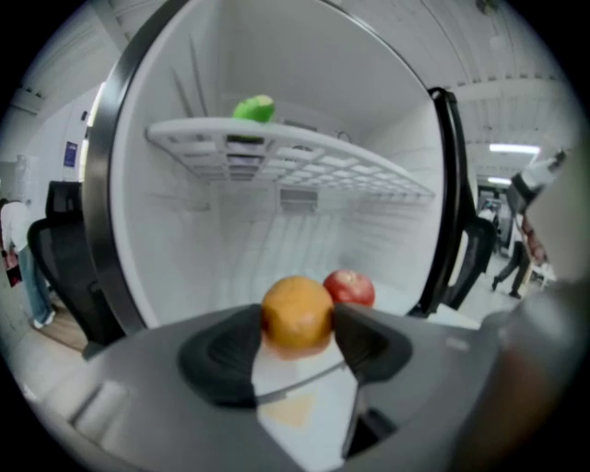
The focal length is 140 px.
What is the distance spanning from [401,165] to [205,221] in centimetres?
35.2

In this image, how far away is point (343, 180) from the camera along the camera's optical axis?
177mm

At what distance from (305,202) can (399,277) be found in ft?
0.83

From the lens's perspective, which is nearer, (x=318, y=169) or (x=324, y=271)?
(x=318, y=169)

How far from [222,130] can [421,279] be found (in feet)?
1.10

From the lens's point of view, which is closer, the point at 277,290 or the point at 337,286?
the point at 277,290

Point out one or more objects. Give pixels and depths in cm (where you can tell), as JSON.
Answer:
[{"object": "open fridge", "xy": [324, 100]}, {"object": "apple", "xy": [349, 287], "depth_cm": 15.7}, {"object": "orange", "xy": [297, 313], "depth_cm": 8.5}]

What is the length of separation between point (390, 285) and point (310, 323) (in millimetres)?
269

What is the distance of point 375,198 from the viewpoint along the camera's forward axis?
11.09 inches

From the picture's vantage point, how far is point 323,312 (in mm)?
90

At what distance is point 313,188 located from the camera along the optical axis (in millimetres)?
281

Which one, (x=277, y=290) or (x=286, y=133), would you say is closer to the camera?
(x=286, y=133)

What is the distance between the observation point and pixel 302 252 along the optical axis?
0.30 metres

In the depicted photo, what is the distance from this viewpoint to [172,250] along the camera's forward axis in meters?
0.08

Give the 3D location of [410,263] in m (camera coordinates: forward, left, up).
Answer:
(0.224, -0.222, -0.054)

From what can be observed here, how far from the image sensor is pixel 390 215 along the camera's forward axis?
0.26 meters

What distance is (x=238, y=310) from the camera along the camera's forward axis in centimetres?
7.5

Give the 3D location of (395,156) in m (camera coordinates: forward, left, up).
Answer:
(0.227, -0.204, 0.163)
